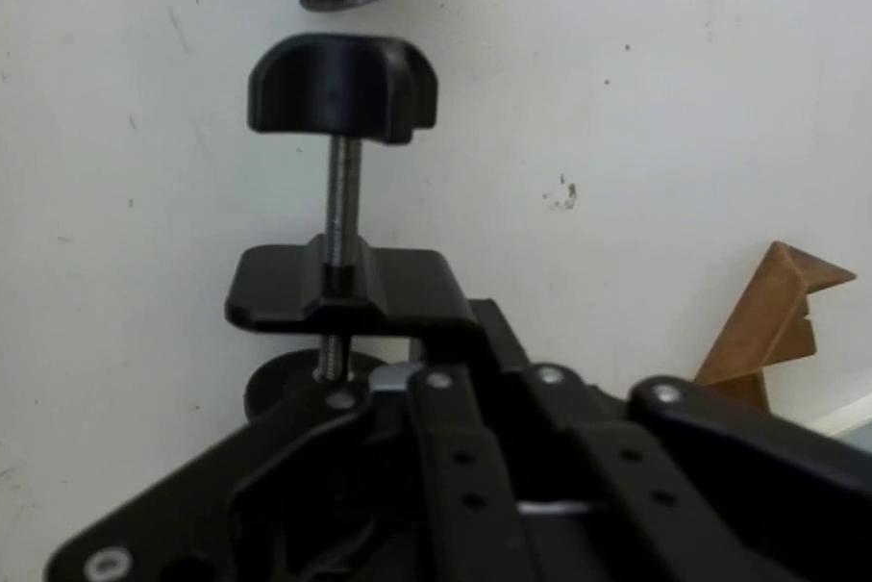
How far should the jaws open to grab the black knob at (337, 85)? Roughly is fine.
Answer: ~2 cm.
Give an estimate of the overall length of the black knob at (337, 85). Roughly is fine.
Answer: ~4 cm.
